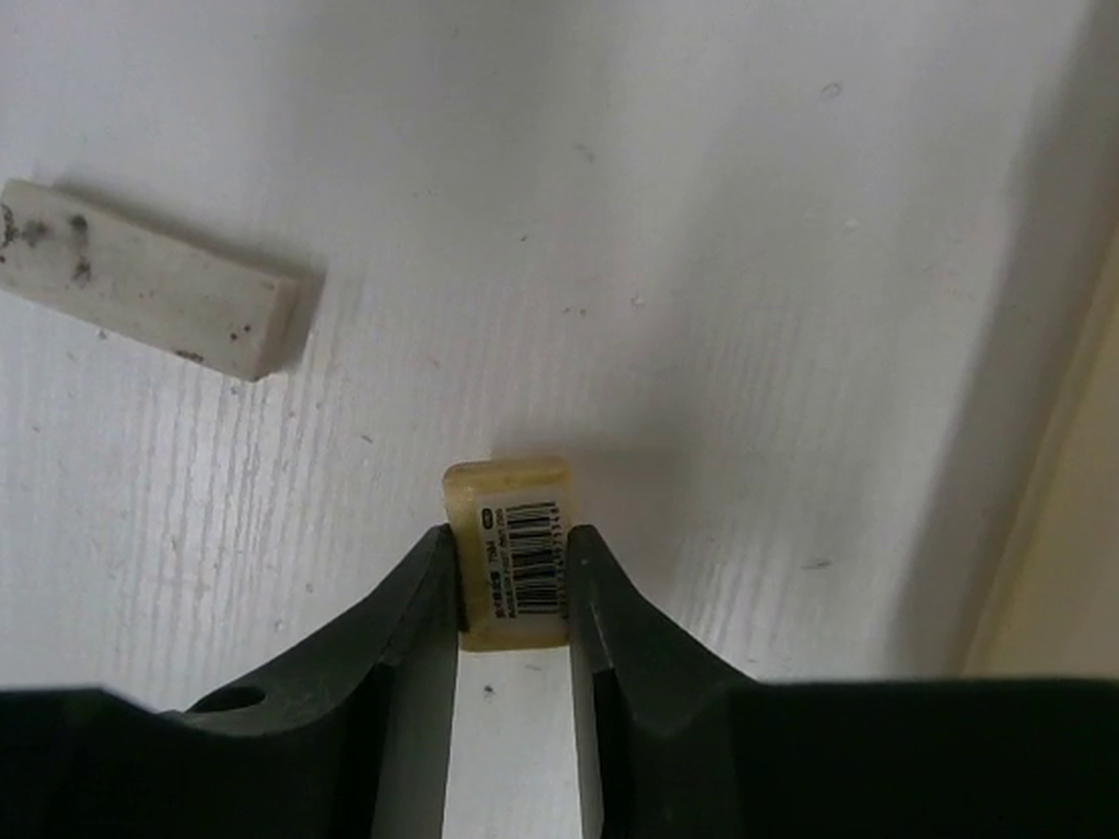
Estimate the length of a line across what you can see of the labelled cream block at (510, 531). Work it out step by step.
Real size ≈ 3.5 cm
Endpoints: (507, 458), (516, 650)
Apparent size = √((516 - 507)² + (650 - 458)²) = 192 px
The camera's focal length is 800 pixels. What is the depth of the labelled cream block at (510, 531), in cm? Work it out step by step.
Distance = focal length × real size / apparent size = 800 × 3.5 / 192 = 14.6 cm
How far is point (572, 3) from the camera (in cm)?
14.2
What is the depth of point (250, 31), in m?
0.146
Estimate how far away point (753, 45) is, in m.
0.141
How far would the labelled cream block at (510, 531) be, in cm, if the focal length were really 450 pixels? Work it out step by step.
Distance = focal length × real size / apparent size = 450 × 3.5 / 192 = 8.2 cm
